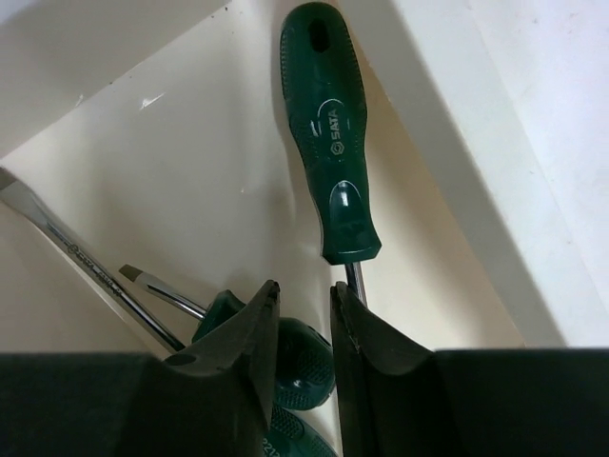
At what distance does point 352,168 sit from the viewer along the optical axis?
0.13m

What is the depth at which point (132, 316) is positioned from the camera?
154mm

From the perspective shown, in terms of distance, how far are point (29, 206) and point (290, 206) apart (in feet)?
0.33

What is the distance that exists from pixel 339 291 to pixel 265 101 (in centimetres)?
8.3

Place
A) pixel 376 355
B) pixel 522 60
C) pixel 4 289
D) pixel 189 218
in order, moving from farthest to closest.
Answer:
1. pixel 189 218
2. pixel 4 289
3. pixel 522 60
4. pixel 376 355

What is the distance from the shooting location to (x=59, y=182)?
5.46 inches

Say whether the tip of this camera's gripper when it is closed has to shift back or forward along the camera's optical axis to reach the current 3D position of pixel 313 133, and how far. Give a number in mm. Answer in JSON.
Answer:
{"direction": "back", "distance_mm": 21}

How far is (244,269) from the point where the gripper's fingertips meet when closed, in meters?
0.03

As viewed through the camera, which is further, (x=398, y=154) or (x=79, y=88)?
(x=398, y=154)

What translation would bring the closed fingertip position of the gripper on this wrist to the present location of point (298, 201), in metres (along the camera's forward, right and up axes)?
(0.015, -0.003, 0.036)

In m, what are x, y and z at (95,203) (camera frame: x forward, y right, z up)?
(0.143, -0.082, 0.011)

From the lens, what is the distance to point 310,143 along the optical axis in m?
0.13

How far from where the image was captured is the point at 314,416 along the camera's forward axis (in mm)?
178

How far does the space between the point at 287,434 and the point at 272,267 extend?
7.2cm

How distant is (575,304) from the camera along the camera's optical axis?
11.0 cm

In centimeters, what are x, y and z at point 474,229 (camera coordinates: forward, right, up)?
(10.2, 4.5, 0.0)

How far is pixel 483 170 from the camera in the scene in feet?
0.30

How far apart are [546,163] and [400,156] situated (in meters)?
0.07

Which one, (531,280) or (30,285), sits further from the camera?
(30,285)

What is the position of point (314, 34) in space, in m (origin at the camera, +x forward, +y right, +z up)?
(0.123, 0.002, 0.065)

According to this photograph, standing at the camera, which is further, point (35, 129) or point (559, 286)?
point (35, 129)

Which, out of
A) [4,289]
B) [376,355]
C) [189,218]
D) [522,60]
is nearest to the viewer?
[376,355]

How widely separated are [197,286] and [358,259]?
7.1 cm

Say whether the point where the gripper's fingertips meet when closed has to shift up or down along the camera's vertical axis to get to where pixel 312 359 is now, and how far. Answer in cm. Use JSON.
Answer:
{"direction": "down", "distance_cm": 2.7}

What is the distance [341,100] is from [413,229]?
76 millimetres

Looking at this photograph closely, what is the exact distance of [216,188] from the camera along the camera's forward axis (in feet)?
0.51

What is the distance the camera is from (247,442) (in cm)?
7.1
